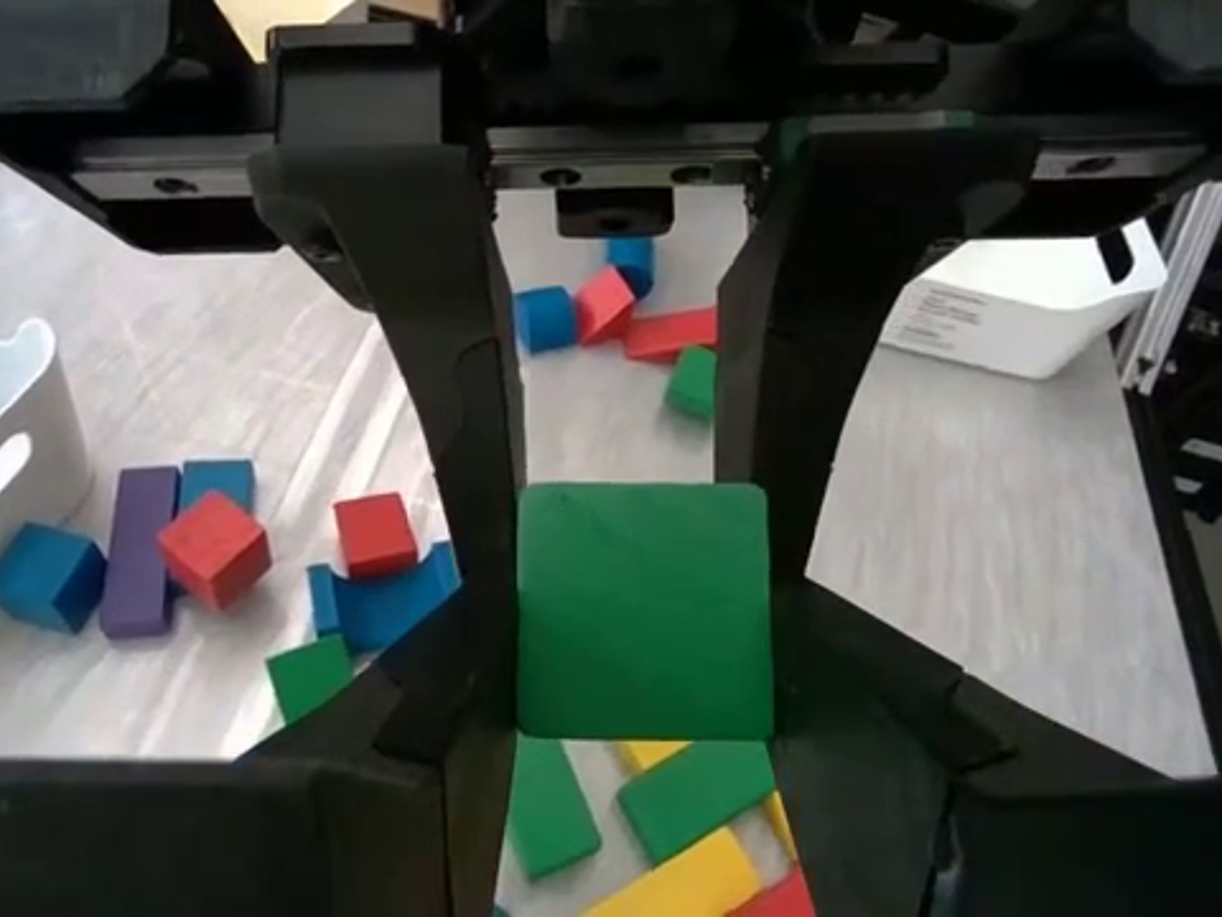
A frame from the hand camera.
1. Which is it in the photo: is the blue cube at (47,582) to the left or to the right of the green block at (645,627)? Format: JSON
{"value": "left"}
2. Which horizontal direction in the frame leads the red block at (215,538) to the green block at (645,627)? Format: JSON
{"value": "right"}
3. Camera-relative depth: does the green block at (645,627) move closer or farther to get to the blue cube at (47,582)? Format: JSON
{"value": "farther"}
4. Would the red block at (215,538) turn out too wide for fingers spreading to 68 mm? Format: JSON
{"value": false}
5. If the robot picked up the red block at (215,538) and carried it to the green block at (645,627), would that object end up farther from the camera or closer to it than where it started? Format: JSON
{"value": "closer"}
